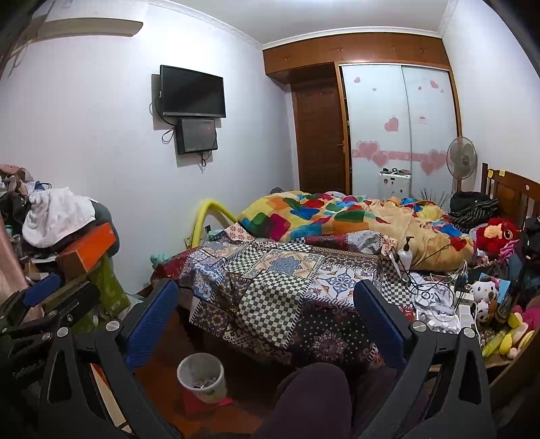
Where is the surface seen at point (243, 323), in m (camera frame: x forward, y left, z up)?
(0.625, 0.066, -0.326)

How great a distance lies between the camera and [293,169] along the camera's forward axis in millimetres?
3397

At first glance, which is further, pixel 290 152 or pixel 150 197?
pixel 290 152

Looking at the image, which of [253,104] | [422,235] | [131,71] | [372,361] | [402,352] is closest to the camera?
[402,352]

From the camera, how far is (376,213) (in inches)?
49.02

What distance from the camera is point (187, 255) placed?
32.63 inches

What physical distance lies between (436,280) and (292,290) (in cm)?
62.5

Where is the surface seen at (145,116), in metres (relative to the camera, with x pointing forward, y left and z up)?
(1.174, 0.839, 0.767)

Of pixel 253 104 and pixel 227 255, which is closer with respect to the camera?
pixel 227 255

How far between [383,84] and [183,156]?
93.09 inches

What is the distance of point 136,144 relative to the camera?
116.8cm

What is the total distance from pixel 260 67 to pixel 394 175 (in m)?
2.196

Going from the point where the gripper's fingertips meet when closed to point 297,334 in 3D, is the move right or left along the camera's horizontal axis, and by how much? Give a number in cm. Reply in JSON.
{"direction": "right", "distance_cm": 10.1}

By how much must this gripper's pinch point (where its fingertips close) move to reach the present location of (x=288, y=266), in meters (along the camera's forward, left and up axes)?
(0.646, -0.093, -0.127)

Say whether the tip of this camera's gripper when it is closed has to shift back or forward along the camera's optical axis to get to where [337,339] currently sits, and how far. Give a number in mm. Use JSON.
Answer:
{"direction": "forward", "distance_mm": 367}

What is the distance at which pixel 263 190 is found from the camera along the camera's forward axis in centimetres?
264.9

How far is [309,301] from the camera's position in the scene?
587mm

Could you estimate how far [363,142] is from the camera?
215.7cm

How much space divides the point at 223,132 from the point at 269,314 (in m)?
1.791

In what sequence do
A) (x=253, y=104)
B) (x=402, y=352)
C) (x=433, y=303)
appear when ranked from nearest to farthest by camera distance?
(x=402, y=352) → (x=433, y=303) → (x=253, y=104)

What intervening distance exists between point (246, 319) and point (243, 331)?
2.17 inches

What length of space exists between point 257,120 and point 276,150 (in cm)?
60.0

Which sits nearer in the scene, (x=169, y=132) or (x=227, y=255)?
(x=227, y=255)

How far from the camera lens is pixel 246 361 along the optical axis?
0.836 meters

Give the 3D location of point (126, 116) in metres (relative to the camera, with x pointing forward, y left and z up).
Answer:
(1.042, 0.919, 0.721)

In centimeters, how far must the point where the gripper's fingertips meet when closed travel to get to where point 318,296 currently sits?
52.7

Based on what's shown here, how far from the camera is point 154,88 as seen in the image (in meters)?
1.160
